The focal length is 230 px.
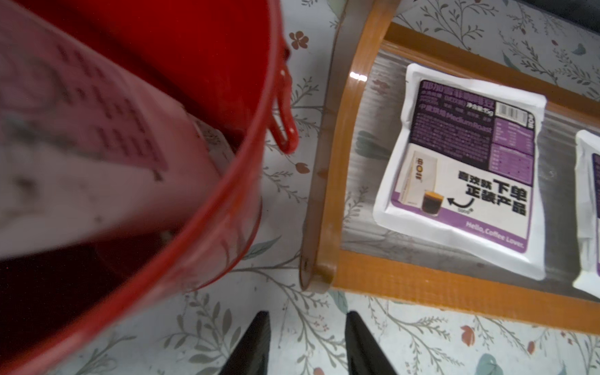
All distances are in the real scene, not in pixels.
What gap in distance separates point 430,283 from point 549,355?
123 mm

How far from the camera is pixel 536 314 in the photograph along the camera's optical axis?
0.135 metres

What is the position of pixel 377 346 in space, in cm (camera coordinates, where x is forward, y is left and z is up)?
(7.1, -2.5, -4.8)

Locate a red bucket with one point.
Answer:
[226,130]

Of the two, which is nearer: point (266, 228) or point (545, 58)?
point (266, 228)

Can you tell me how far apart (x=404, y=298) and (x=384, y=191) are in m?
0.057

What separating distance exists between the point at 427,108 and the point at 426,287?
10.7 cm

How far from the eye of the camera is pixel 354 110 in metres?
0.121

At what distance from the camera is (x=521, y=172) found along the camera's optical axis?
5.47 inches

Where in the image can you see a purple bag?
(467, 165)

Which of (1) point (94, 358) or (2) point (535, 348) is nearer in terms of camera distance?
(1) point (94, 358)

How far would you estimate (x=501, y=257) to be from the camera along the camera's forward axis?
125 mm

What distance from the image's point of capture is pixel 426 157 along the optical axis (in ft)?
0.461

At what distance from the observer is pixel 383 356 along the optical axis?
6.8 cm

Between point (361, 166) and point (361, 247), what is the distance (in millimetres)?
54

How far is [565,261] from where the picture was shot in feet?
0.584

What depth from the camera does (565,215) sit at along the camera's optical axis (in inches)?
7.48

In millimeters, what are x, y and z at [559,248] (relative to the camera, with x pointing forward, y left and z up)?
(180, -213, -47)

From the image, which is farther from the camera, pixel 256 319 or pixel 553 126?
pixel 553 126
